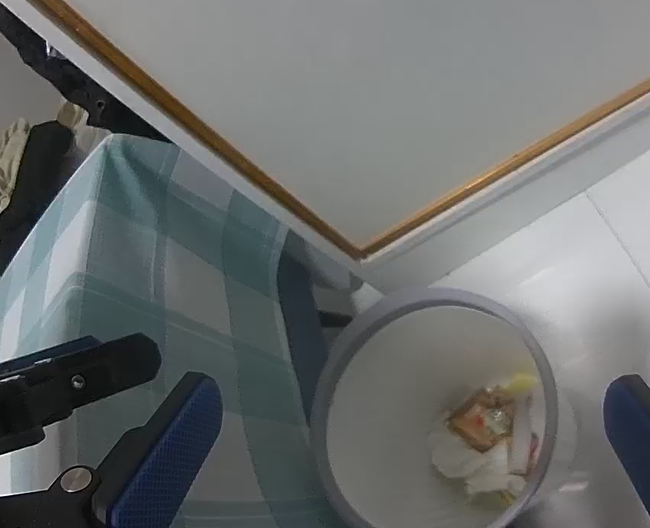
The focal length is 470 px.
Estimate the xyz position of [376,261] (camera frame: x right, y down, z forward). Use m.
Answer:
(0.063, -0.003, 0.567)

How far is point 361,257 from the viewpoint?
1.829 ft

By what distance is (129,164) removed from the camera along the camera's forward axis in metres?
0.399

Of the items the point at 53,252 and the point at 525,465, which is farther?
the point at 525,465

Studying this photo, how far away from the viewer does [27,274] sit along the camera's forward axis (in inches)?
16.24

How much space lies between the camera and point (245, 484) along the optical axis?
32.3 centimetres

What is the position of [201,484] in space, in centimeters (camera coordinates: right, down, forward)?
(-9.1, 15.1, 29.4)

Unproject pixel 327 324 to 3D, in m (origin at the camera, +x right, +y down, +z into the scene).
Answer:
(0.002, 0.080, 0.614)

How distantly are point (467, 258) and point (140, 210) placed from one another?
1.360 ft

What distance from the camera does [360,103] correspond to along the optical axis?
0.388m

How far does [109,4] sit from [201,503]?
345 mm

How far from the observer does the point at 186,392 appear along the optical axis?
10.5 cm

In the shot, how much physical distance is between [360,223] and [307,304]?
0.120 m

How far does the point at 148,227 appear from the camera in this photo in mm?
387

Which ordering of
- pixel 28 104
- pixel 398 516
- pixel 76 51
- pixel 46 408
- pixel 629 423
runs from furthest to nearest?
pixel 28 104 → pixel 398 516 → pixel 76 51 → pixel 46 408 → pixel 629 423

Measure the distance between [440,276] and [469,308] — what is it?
0.283m

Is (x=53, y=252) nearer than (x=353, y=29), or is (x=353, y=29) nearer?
(x=353, y=29)

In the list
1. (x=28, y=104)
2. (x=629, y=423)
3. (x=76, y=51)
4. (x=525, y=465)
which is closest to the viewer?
(x=629, y=423)

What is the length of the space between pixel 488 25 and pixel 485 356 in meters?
0.328

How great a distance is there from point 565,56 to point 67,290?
46.8 cm

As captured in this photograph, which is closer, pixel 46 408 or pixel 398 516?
pixel 46 408

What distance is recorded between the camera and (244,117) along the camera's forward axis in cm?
37.9

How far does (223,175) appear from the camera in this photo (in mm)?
420
